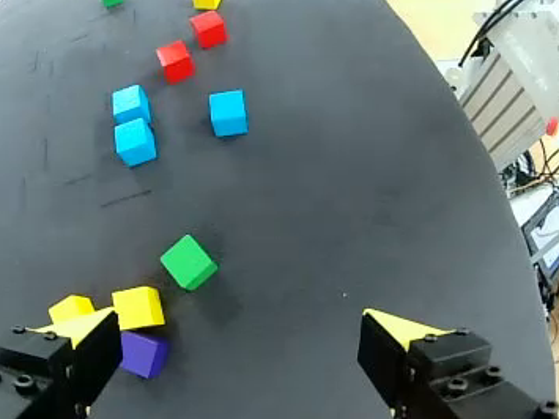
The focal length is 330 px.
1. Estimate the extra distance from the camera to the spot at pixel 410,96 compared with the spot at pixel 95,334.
24.4 centimetres.
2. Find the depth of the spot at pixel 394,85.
33.1 centimetres.
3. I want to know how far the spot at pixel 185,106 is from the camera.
31.9 centimetres.
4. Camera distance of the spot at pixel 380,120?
31.6 centimetres.
